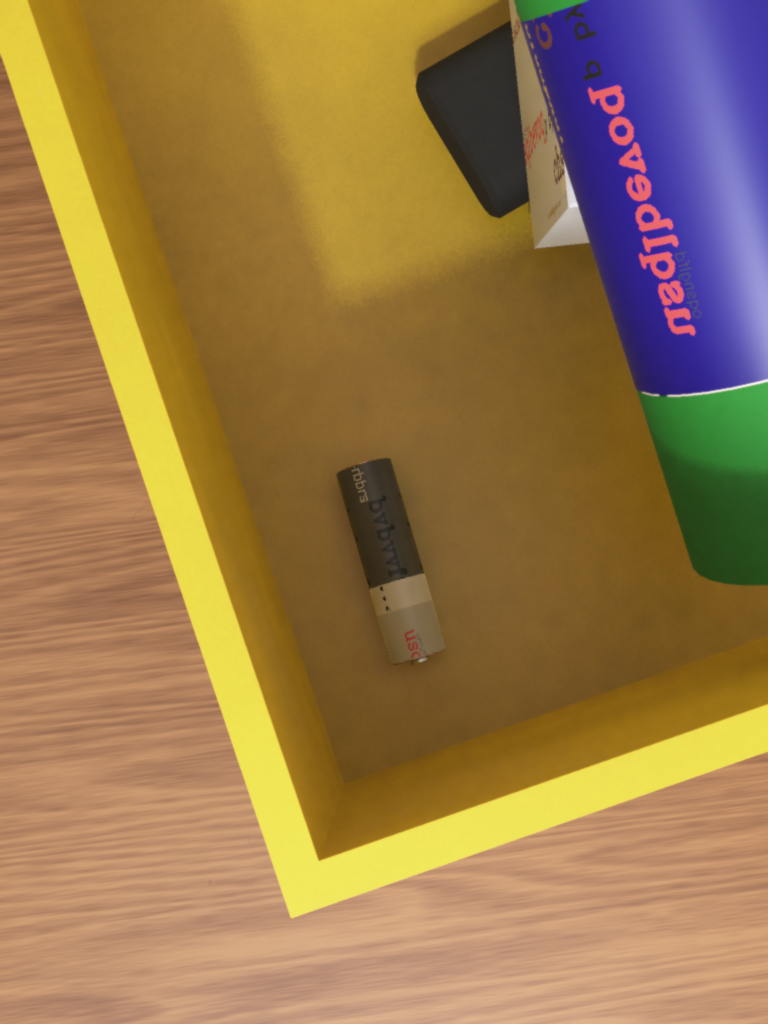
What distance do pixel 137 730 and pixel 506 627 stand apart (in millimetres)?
97

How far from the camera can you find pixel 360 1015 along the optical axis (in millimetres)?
438

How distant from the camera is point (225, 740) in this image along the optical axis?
0.444m

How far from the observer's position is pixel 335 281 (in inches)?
17.72

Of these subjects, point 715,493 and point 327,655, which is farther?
point 327,655

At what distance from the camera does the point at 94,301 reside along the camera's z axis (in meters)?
0.281

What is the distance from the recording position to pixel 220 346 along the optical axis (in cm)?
44.9

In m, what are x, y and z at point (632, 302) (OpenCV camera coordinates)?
(0.047, -0.040, 0.335)

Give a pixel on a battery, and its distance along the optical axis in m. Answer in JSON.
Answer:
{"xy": [391, 561], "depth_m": 0.430}

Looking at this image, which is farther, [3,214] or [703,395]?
[3,214]

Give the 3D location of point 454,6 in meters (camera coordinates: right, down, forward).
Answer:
(0.018, -0.131, 0.456)

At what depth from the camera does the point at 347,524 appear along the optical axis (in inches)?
17.52

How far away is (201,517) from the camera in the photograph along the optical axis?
0.911 ft

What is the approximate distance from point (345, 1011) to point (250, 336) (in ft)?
0.563

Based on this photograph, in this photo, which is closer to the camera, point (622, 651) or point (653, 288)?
point (653, 288)

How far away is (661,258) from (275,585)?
152mm

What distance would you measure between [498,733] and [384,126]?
0.158 meters

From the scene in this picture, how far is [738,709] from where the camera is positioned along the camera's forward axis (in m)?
0.283
